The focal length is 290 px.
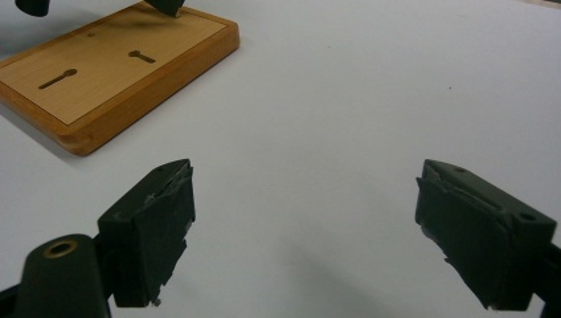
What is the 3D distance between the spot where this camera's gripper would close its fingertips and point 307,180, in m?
0.063

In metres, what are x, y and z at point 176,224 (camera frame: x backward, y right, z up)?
(-0.081, -0.029, -0.019)

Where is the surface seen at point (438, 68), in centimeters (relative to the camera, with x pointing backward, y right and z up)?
(-24.9, 13.8, 7.9)

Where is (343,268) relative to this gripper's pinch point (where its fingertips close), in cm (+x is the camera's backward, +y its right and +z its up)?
(-2.8, 2.2, -4.7)

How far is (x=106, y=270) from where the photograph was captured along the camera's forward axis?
0.064 meters

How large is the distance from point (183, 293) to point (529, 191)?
200 mm

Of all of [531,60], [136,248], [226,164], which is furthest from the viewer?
[531,60]

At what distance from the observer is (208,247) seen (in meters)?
0.148

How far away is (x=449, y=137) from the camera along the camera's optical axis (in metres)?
0.196

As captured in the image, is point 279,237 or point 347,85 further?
point 347,85

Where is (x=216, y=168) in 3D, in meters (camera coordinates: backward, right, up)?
(-0.180, -0.040, -0.006)

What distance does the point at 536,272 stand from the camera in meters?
0.063

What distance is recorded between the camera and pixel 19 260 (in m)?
0.143

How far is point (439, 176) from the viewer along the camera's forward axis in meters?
0.084

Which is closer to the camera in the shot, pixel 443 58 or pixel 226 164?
pixel 226 164

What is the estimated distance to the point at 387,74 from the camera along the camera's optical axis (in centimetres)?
24.3

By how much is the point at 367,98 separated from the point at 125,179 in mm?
179

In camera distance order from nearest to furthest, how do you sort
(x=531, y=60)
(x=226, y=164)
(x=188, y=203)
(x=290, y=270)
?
(x=188, y=203) → (x=290, y=270) → (x=226, y=164) → (x=531, y=60)

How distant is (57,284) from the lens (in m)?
0.051

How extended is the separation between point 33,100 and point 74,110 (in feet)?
0.114

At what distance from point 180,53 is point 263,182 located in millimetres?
131

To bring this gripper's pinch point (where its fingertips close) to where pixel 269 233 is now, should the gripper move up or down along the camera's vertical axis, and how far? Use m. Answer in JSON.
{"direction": "down", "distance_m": 0.033}

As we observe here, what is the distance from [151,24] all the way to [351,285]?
0.267 meters

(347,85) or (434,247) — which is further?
(347,85)

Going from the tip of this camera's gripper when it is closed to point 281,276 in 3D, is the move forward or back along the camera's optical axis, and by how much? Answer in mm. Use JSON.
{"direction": "forward", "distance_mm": 26}

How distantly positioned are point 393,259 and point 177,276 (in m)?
0.106

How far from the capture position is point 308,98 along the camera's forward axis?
22.4 cm
